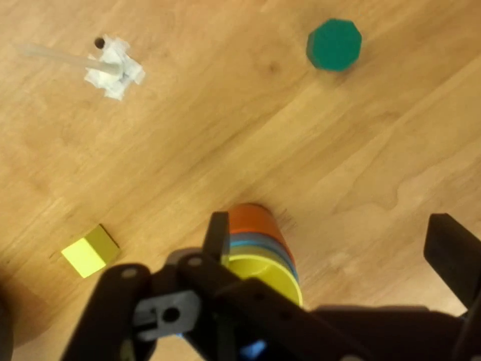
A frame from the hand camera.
Along the image's vertical axis, the smooth yellow cup is displaced from the green block at <334, 40> in this direction: down.
For it to be horizontally centred in the picture, the green block at <334, 40> would have to travel to the left.
